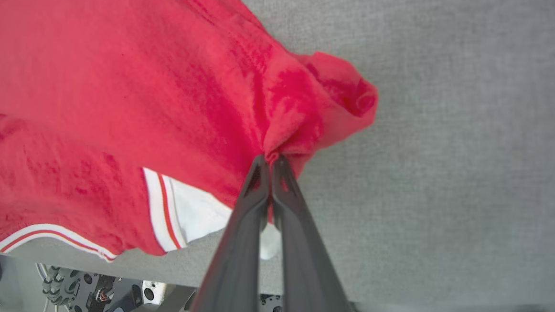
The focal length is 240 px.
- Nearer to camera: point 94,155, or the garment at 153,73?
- The garment at 153,73.
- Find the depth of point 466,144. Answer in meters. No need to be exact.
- About 0.13 meters.
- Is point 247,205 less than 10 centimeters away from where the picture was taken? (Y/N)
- Y.
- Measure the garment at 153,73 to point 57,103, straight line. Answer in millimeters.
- About 91 millimeters.
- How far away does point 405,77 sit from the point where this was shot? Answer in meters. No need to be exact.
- About 0.13 meters.
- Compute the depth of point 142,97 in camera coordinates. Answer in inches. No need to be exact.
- About 6 inches.
